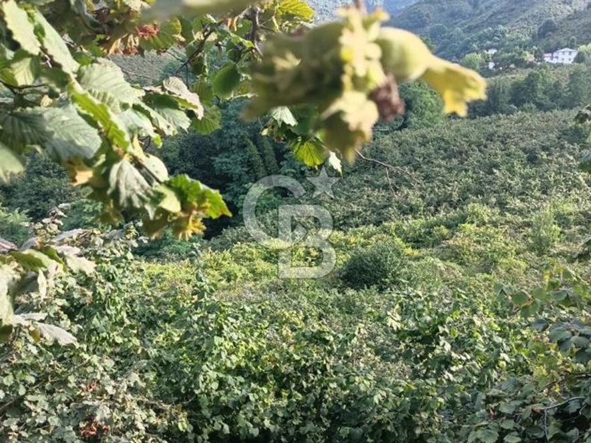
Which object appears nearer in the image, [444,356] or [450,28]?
[444,356]

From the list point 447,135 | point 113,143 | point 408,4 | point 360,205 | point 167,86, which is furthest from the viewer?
point 408,4

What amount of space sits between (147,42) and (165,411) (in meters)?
2.05

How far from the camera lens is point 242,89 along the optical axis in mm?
1493

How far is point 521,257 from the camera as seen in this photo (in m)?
10.3

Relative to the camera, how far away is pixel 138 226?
193 inches

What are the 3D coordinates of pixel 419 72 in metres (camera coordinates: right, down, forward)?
(0.09, -0.10, 0.41)

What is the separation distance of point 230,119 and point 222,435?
17829 mm

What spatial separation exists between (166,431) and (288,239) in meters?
10.5

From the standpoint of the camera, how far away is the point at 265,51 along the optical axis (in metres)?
0.43

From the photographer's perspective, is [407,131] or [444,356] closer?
[444,356]

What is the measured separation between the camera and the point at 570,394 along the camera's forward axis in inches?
83.4

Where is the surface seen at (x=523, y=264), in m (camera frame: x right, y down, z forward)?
(3.75, 0.71, 9.77)

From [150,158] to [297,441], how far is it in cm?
260

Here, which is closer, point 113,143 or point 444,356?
point 113,143

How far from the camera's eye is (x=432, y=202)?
14.4 metres

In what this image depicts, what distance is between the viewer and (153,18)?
41 cm

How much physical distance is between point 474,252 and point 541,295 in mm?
9029

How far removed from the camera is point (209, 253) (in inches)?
474

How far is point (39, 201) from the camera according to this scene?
19245mm

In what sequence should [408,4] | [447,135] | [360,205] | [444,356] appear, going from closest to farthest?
[444,356]
[360,205]
[447,135]
[408,4]

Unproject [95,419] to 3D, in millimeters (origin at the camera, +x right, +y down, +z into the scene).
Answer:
(-796, 787, 2349)

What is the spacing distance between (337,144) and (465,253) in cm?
1073
